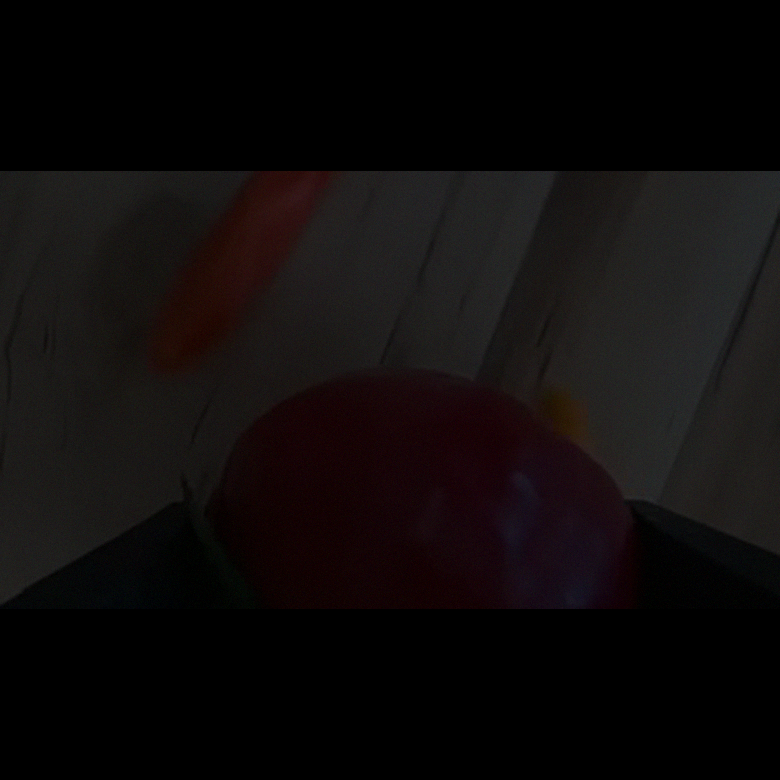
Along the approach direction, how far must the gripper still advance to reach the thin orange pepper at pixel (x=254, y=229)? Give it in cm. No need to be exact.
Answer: 3 centimeters
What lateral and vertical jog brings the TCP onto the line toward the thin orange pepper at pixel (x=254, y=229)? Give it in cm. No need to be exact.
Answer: 3 centimeters left, 4 centimeters up
